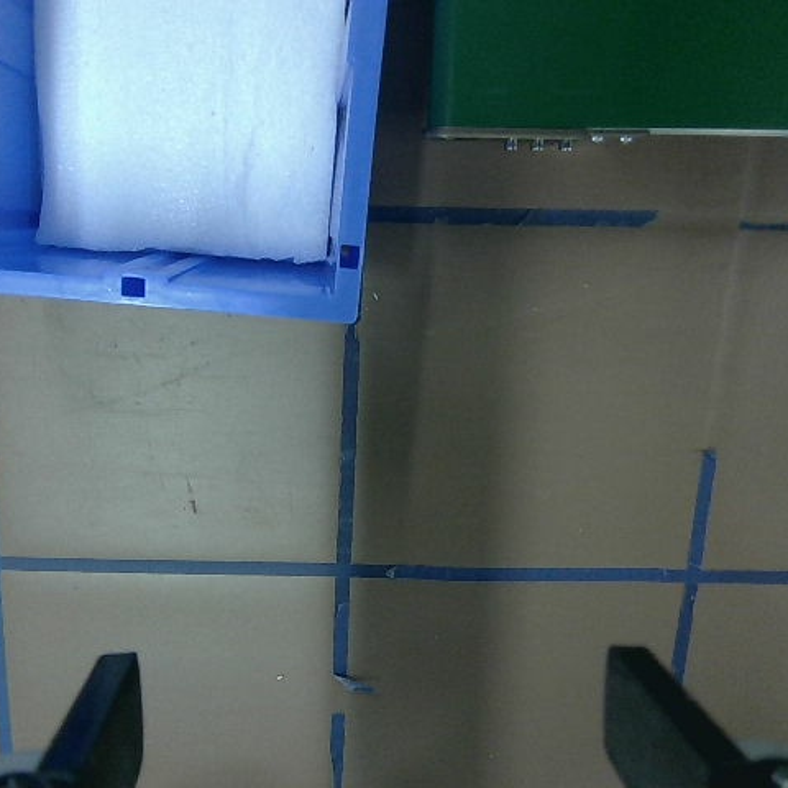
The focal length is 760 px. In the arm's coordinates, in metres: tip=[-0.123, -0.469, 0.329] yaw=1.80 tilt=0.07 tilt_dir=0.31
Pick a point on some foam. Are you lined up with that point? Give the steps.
Foam: pixel (189, 110)
Where the gripper would land: (327, 388)
Error right in the image ≈ -0.074 m
Error up in the image ≈ 0.165 m
Image right, in the arm's axes = (cos(yaw), sin(yaw)) = (cos(1.80), sin(1.80)) = (-0.227, 0.974)
Image up, in the arm's axes = (-sin(yaw), cos(yaw)) = (-0.974, -0.227)
Move = error right × image right + error up × image up = -0.074 × (-0.227, 0.974) + 0.165 × (-0.974, -0.227) = (-0.144, -0.110) m
New position = tip + move = (-0.123, -0.469) + (-0.144, -0.110) = (-0.267, -0.579) m
Distance to move = √((-0.144)² + (-0.110)²) = 0.181 m
Lined up (within 0.02 m)? 0.181 ≥ 0.02, so no
